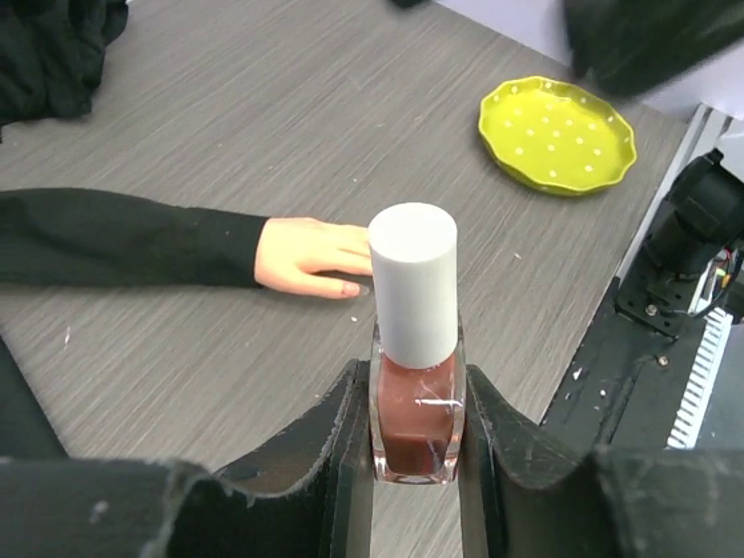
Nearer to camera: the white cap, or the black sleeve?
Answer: the white cap
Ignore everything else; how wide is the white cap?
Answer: about 14 millimetres
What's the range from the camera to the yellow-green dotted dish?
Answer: about 639 millimetres
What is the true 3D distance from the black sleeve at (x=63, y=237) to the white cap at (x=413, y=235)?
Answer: about 457 millimetres
